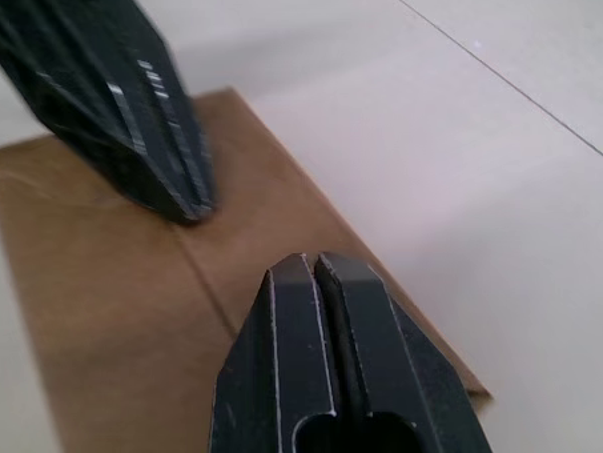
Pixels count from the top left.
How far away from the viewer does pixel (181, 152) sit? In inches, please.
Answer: Roughly 4.3 in
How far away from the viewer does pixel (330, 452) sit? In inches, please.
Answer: Roughly 2.3 in
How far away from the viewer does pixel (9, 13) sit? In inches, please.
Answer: Roughly 4.0 in
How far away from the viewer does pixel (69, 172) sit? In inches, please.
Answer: Roughly 5.0 in
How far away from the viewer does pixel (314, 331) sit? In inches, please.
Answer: Roughly 2.7 in
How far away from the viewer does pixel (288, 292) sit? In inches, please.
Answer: Roughly 3.1 in
